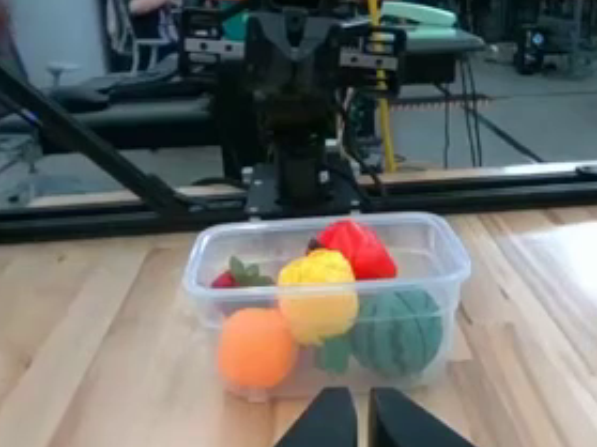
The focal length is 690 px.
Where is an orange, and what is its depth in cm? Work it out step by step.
Location: (257, 351)
Edge pixels: (219, 348), (296, 348)
Size in pixels = 296 - 219 = 77 px
Real size ≈ 4.7 cm
Distance = focal length × real size / size in pixels = 690 × 4.7 / 77 = 42.1 cm
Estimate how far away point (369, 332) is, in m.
0.414
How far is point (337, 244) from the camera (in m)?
0.461
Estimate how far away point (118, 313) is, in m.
0.583
